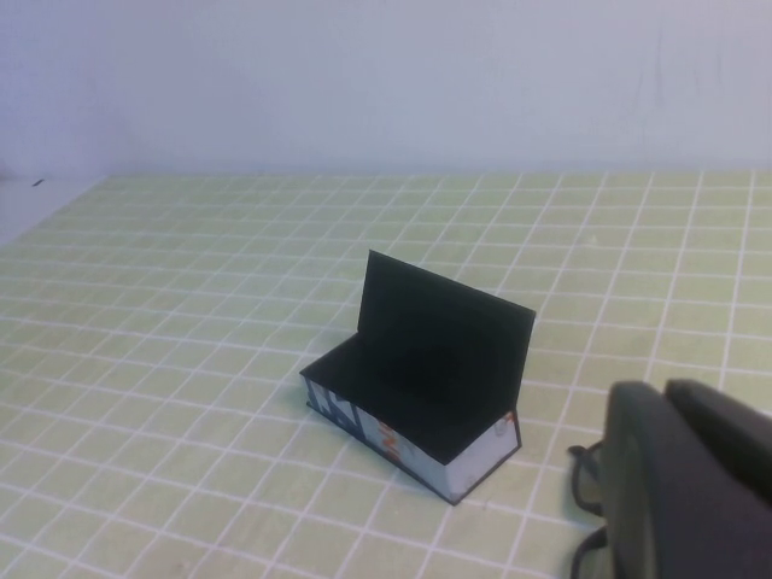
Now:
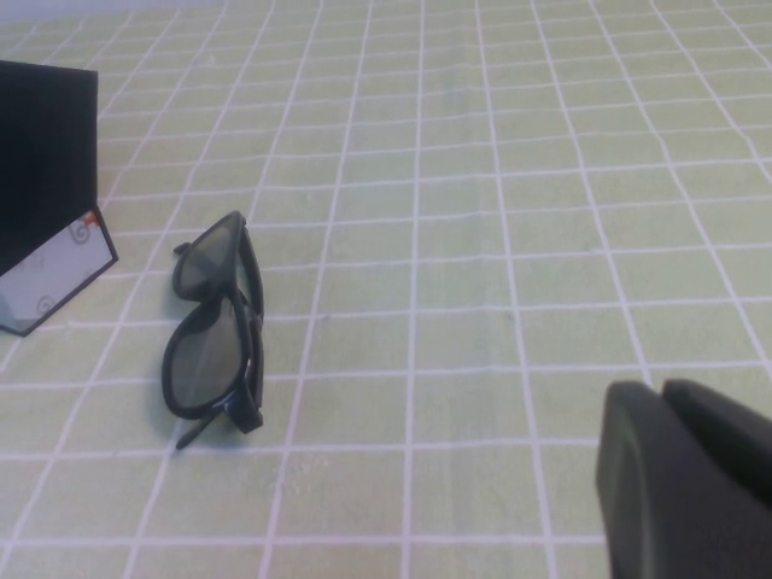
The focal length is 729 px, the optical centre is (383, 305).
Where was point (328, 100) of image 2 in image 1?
[707, 302]
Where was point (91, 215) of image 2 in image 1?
[510, 414]
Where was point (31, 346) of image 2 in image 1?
[460, 516]
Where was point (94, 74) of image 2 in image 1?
[534, 315]
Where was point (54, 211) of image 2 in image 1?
[487, 413]
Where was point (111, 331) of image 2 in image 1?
[520, 518]
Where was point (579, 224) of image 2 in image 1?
out of view
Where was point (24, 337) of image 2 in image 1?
[454, 506]
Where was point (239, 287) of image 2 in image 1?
hidden
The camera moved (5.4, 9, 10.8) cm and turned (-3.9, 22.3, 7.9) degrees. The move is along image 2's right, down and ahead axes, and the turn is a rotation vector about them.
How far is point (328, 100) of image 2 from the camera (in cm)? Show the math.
In image 1: (707, 302)
Lens distortion: small
Corrected for the turn = (707, 302) rotated by (3.9, -22.3, -7.9) degrees = (399, 232)
Shift in y = 232 - 100 = 132 px
Pixels from centre = 232 - 305 = -73 px
Depth = (focal length × move down - pixels from centre × move ahead) / shift = (729 × 9 - (-73) × 10.8) / 132 = (6561 - (-788.4)) / 132 = 7349.4 / 132 = 55.7 cm
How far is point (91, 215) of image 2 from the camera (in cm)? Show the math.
In image 1: (510, 414)
Lens distortion: small
Corrected for the turn = (510, 414) rotated by (3.9, -22.3, -7.9) degrees = (234, 365)
Shift in y = 365 - 215 = 150 px
Pixels from centre = 365 - 305 = 60 px
Depth = (focal length × move down - pixels from centre × move ahead) / shift = (729 × 9 - 60 × 10.8) / 150 = (6561 - 648) / 150 = 5913 / 150 = 39.4 cm
